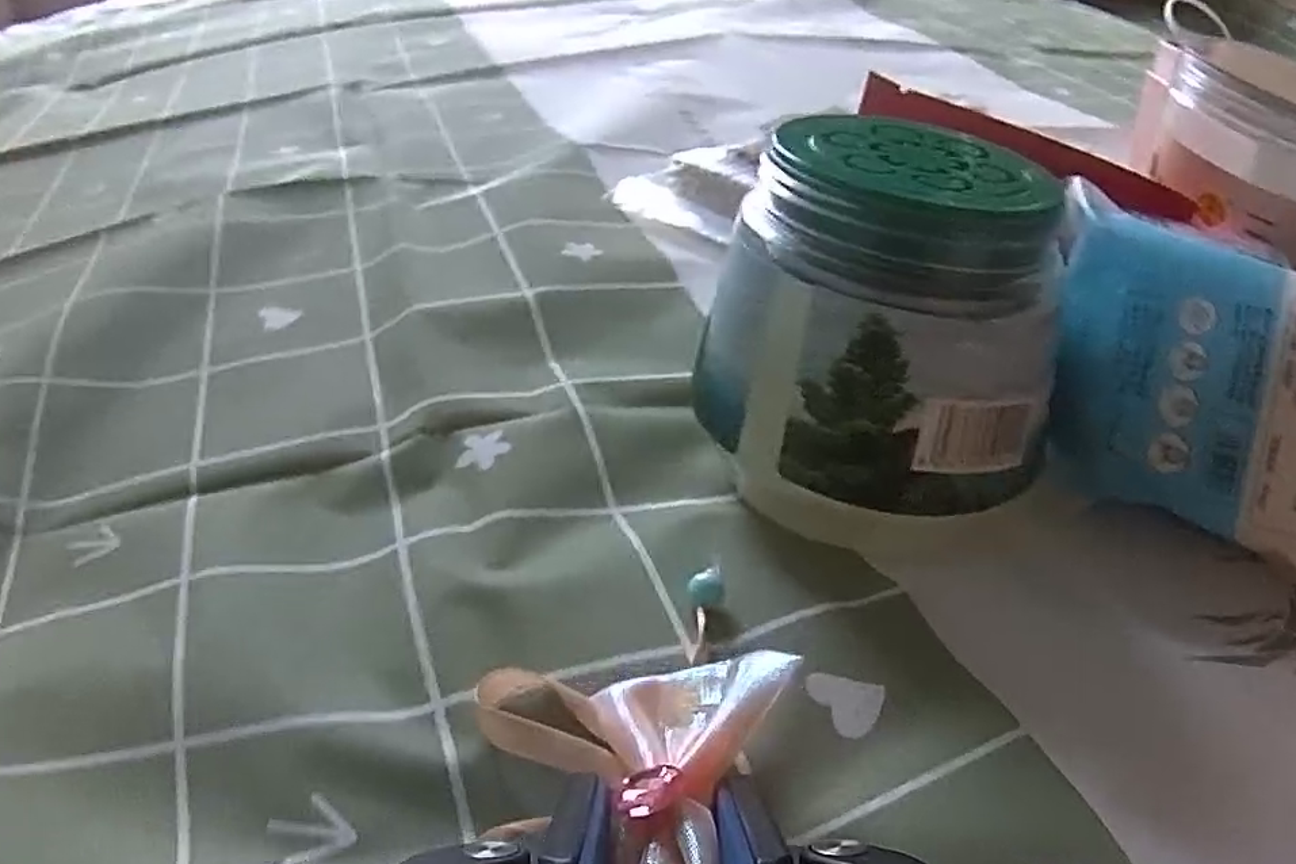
What's the grasp width for the green-lidded jar (cm)? Answer in JSON.
Answer:
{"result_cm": 7.4}
